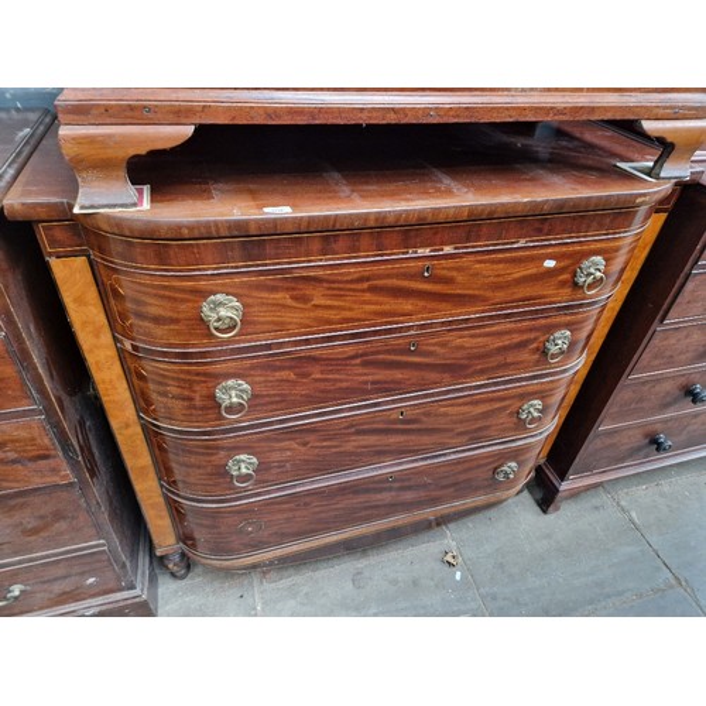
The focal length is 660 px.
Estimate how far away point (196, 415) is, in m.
1.239
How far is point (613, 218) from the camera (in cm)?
123.0
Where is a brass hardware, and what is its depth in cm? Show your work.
Location: (222, 315)
Edge pixels: (212, 294), (233, 335)
Size in the image = √((233 − 212)² + (335 − 294)²) = 46 px
Real size ≈ 7.6 cm
Depth = focal length × real size / size in the image = 660 × 7.6 / 46 = 109.0 cm
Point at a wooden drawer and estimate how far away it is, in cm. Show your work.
Location: (356, 294)
Edge pixels: (110, 315), (623, 264)
Size in the image = √((623 − 110)² + (315 − 264)²) = 516 px
Real size ≈ 90.7 cm
Depth = focal length × real size / size in the image = 660 × 90.7 / 516 = 116.0 cm
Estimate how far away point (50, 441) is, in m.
1.196
